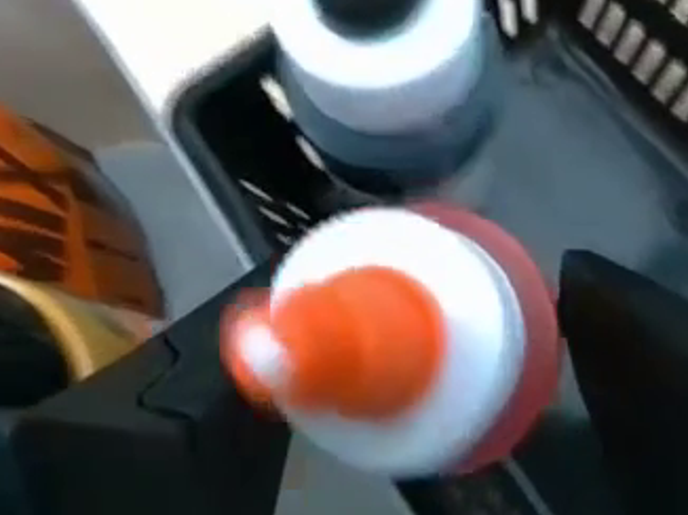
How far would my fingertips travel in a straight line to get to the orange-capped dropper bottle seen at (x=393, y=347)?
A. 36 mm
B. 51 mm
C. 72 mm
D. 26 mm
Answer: B
